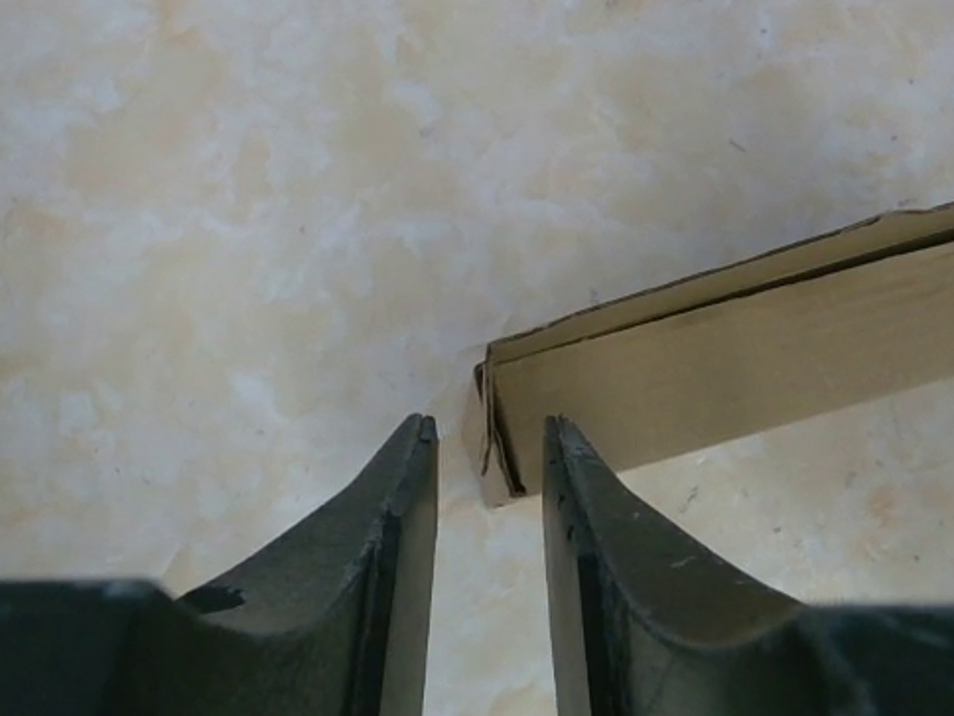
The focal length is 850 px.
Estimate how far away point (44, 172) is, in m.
0.338
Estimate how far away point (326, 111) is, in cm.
34.8
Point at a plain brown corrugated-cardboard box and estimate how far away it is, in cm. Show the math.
Pixel: (925, 294)
Edges: (871, 220), (917, 383)
Span in pixels = √((917 - 871)² + (383 - 220)²) = 169 px
True span ≈ 3.9 cm
Distance from the camera = focal length × true span / span in pixels = 850 × 3.9 / 169 = 19.6 cm
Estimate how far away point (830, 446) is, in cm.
32.2
